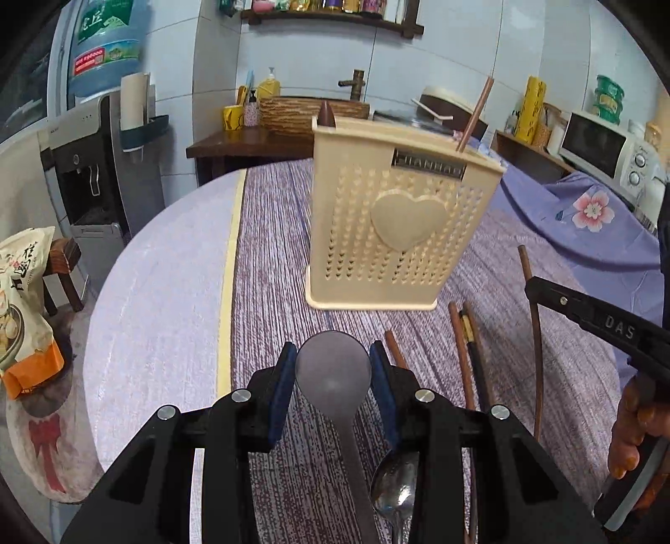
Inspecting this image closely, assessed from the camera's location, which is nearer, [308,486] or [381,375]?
[381,375]

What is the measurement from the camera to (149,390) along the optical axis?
0.147 m

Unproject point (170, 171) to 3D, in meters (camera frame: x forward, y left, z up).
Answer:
(0.748, 0.608, 0.411)

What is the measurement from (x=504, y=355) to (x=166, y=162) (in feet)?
3.520

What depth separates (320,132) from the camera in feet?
0.416

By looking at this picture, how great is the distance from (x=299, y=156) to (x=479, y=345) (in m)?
0.686

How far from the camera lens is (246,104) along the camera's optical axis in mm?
817

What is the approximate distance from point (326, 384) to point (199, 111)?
95.9 cm

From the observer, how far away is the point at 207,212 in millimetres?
332

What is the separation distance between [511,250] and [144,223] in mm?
1060

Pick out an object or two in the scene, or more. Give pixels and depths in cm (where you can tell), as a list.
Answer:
- grey spoon [334,368]: 11.0 cm
- cream utensil holder [402,226]: 17.5 cm
- steel spoon [396,481]

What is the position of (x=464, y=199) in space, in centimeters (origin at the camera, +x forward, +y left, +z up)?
(16.1, -9.4, 5.9)

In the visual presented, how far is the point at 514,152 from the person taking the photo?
3.200 feet

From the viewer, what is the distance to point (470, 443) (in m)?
0.061

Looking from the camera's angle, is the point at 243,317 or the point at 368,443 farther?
the point at 243,317

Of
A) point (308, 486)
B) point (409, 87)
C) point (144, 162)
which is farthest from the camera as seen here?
point (409, 87)

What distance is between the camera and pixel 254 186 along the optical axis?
1.295 feet

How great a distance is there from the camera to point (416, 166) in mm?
144
